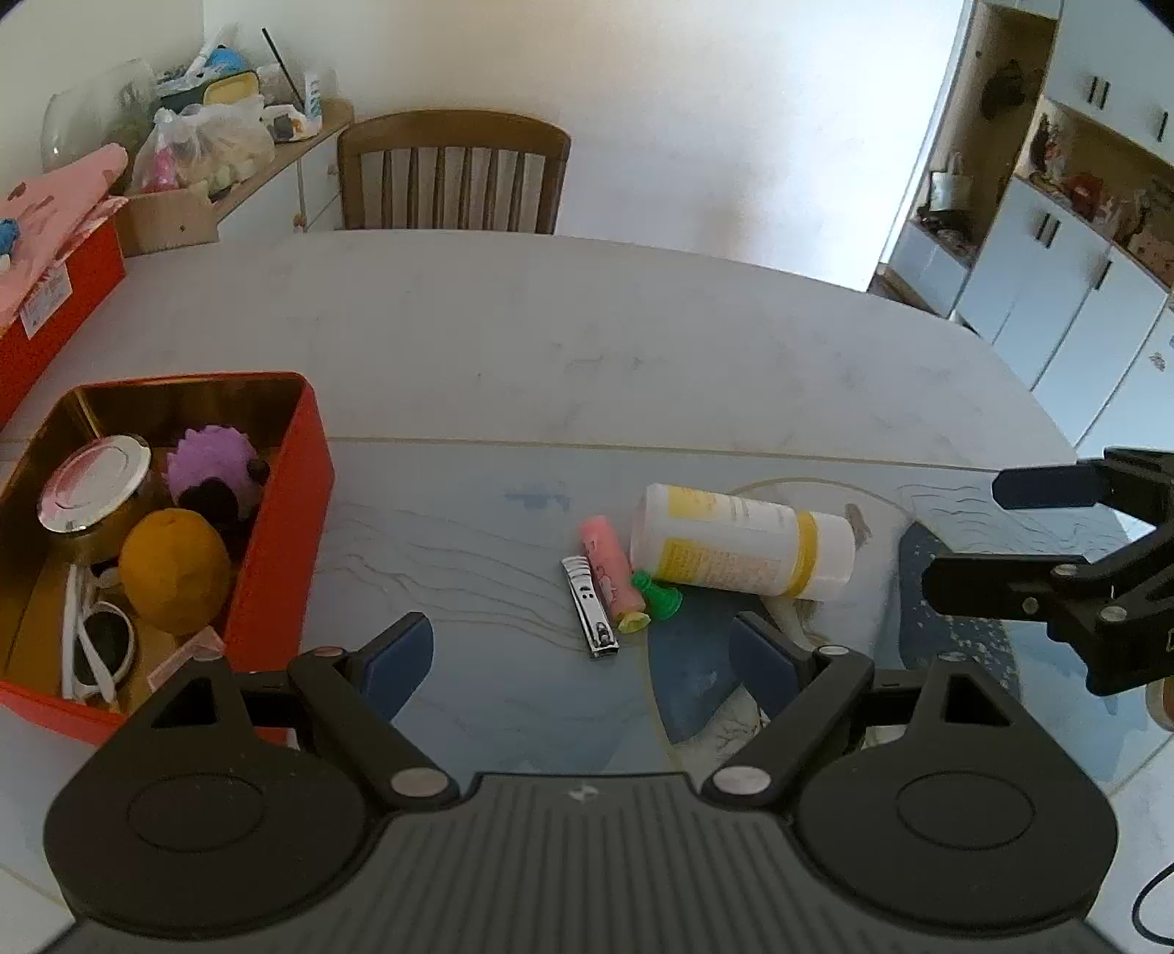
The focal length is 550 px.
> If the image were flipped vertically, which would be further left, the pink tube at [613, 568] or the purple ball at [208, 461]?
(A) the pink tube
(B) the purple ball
(B)
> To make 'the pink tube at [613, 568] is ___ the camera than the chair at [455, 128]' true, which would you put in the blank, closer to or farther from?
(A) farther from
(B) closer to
(B)
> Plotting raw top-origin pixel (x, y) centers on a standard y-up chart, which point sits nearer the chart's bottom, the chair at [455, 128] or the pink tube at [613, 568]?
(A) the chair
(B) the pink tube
(A)
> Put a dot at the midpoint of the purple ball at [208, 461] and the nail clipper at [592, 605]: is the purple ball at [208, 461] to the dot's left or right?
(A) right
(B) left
(B)
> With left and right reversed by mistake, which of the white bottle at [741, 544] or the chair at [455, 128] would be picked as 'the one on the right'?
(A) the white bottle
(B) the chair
(B)
